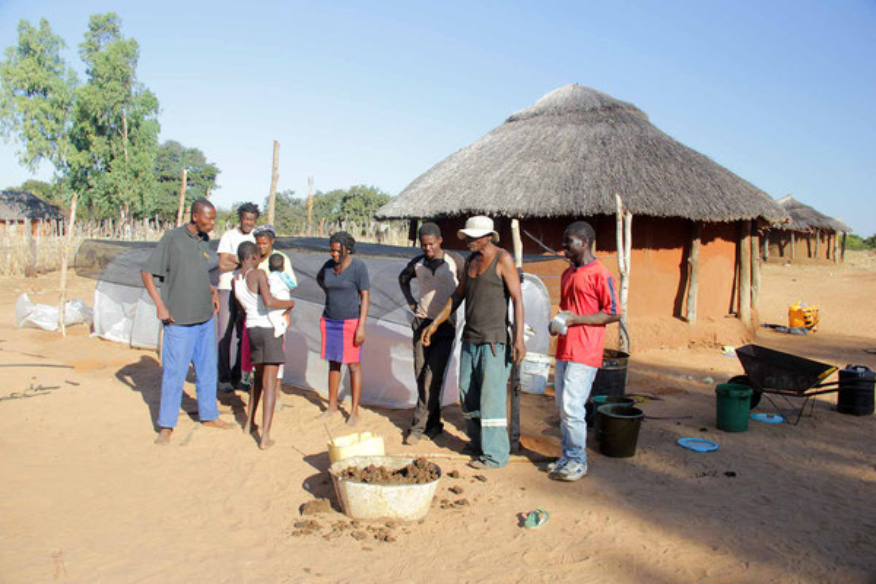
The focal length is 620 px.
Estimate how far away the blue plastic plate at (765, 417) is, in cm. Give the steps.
Endpoints: (750, 416), (784, 419)
Physical size ≈ 34.5 cm
Apparent size = √((784 - 750)² + (419 - 416)²) = 34 px
Depth = focal length × physical size / apparent size = 620 × 34.5 / 34 = 629.1 cm
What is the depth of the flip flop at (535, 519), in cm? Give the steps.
Endpoints: (522, 519), (549, 519)
Physical size ≈ 15.7 cm
Apparent size = 549 - 522 = 27 px
Depth = focal length × physical size / apparent size = 620 × 15.7 / 27 = 360.5 cm
